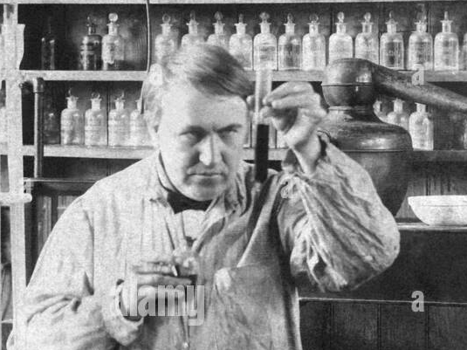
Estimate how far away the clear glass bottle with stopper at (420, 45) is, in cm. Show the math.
Opposite edges: (421, 13), (418, 70)
True span ~ 14.0 cm
Span in pixels = sqrt((421 - 418)**2 + (70 - 13)**2) = 57 px
Focal length ~ 1610 px
Depth = focal length * true span / span in pixels = 1610 * 14.0 / 57 = 395.4 cm
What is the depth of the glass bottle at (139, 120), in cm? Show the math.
Opposite edges: (141, 98), (140, 147)
True span ~ 12.5 cm
Span in pixels = sqrt((141 - 140)**2 + (147 - 98)**2) = 49 px
Depth = focal length * true span / span in pixels = 1610 * 12.5 / 49 = 410.7 cm
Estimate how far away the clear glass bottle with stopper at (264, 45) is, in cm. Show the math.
Opposite edges: (265, 12), (265, 69)
True span ~ 14.4 cm
Span in pixels = 69 - 12 = 57 px
Depth = focal length * true span / span in pixels = 1610 * 14.4 / 57 = 406.7 cm
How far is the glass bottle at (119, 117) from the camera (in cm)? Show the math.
Opposite edges: (118, 95), (118, 147)
True span ~ 13.4 cm
Span in pixels = 147 - 95 = 52 px
Depth = focal length * true span / span in pixels = 1610 * 13.4 / 52 = 414.9 cm
